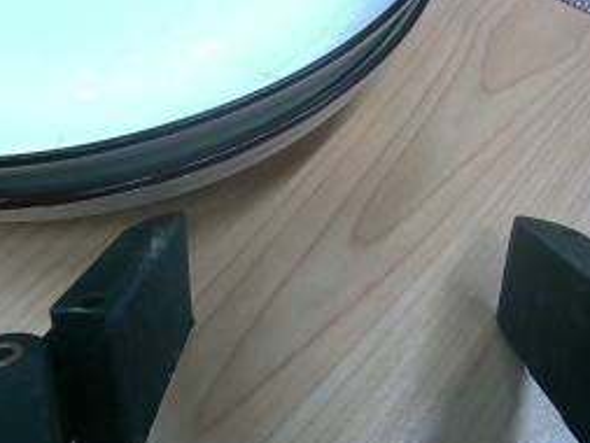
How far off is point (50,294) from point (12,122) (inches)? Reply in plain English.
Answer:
As the crow flies, point (12,122) to point (50,294) is 1.6in.
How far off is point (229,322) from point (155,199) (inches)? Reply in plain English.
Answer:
As the crow flies, point (155,199) to point (229,322) is 1.3in.
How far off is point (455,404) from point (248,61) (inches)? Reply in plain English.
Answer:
As the crow flies, point (248,61) to point (455,404) is 3.6in.
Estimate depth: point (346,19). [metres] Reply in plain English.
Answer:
The range from the camera to point (346,19) is 0.125m.
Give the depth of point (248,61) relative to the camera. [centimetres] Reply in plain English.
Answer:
The distance between the lens and point (248,61) is 12.7cm.
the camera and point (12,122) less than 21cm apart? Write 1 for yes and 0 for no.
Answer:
1
